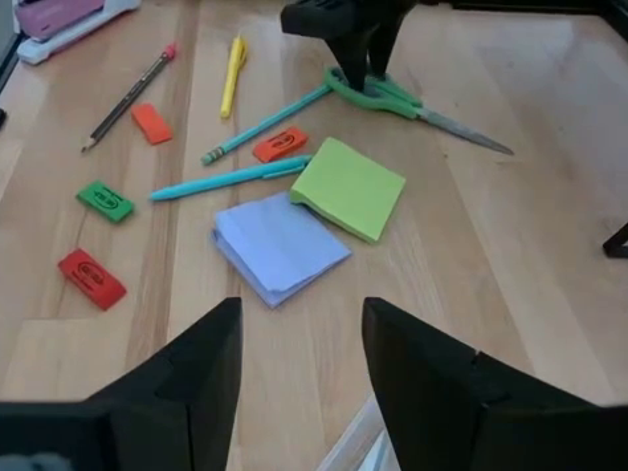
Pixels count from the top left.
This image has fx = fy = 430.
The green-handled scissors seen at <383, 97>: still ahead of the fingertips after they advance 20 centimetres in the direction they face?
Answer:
yes
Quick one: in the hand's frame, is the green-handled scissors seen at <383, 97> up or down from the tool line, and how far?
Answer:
3.9 centimetres up
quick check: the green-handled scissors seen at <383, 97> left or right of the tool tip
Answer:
right
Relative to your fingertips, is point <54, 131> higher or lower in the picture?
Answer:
higher
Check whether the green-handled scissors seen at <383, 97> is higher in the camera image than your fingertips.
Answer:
yes
